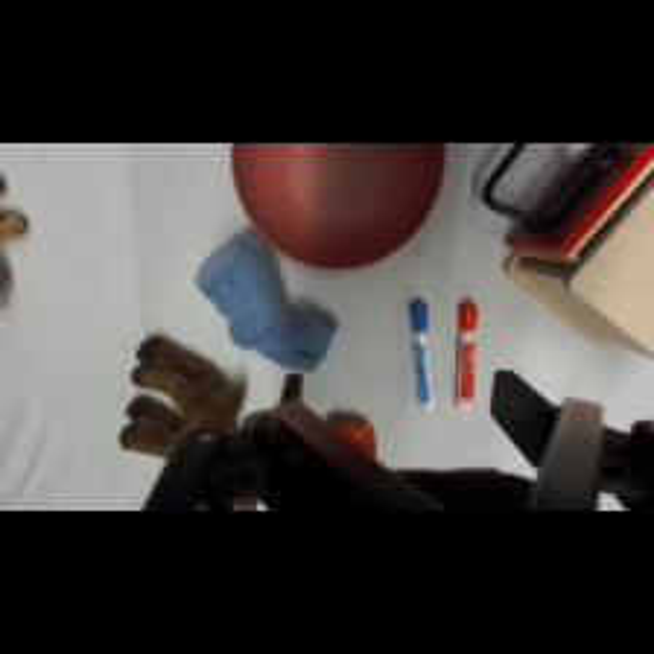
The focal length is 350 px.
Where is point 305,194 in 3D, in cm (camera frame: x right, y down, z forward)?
(-2.3, -13.5, 34.7)

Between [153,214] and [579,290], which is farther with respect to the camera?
[153,214]

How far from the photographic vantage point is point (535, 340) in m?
0.390

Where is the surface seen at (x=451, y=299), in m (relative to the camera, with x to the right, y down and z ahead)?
(0.131, -0.035, 0.378)

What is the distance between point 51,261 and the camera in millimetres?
368

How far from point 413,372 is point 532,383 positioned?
13.8cm

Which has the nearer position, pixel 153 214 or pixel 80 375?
pixel 153 214

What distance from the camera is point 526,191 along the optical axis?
34.9 cm

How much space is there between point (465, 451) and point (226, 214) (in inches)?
15.12

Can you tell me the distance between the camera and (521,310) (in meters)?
0.381

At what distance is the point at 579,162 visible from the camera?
32.0 cm

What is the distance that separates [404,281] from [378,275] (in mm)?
29

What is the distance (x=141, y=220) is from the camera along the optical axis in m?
0.357

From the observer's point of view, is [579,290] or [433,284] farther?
[433,284]

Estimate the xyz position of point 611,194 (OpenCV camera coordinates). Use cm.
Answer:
(21.1, -10.3, 26.4)

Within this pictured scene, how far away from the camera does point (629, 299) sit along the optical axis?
0.273 m

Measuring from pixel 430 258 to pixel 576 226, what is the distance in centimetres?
12.7

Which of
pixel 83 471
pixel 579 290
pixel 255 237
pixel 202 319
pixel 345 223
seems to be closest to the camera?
pixel 579 290

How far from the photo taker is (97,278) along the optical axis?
1.222ft

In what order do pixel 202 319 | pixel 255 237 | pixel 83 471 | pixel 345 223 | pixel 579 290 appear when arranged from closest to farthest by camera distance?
pixel 579 290
pixel 255 237
pixel 345 223
pixel 202 319
pixel 83 471

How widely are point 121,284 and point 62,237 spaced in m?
0.071

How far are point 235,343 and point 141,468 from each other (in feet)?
0.761

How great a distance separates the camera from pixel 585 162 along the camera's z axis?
0.967 ft
